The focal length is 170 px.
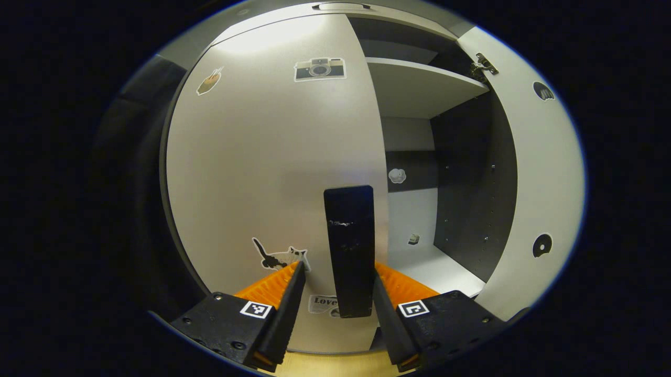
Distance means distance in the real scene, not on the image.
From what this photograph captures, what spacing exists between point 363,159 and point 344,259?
0.283 feet

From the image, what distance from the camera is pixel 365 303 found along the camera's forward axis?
111 millimetres

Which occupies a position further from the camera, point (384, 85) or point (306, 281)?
point (384, 85)

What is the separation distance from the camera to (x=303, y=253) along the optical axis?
14.1 centimetres

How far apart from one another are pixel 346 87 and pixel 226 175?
0.469 feet

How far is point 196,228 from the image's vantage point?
142 mm

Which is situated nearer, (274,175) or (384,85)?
(274,175)

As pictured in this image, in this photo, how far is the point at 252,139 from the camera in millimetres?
128

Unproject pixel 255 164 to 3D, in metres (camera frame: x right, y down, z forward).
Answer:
(-0.069, -0.025, 0.131)

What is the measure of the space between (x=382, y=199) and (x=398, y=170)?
1.033ft

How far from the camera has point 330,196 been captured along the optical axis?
0.098 metres

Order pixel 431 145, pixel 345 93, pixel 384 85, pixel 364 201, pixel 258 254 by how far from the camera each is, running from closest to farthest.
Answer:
pixel 364 201
pixel 345 93
pixel 258 254
pixel 384 85
pixel 431 145

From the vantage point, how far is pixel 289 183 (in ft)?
0.435

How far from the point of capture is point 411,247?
17.28 inches

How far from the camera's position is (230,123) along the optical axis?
0.127 metres

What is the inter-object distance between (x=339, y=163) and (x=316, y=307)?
18.4 centimetres

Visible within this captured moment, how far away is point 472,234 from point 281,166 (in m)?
0.397

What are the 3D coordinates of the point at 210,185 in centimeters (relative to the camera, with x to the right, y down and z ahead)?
(-12.5, -0.6, 13.5)

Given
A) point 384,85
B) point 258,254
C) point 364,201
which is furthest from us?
point 384,85

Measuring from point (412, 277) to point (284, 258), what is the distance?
0.331 m

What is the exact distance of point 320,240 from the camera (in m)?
0.138

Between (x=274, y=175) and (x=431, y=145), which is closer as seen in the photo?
(x=274, y=175)

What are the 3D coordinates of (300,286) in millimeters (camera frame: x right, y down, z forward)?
(-29, 92, 119)
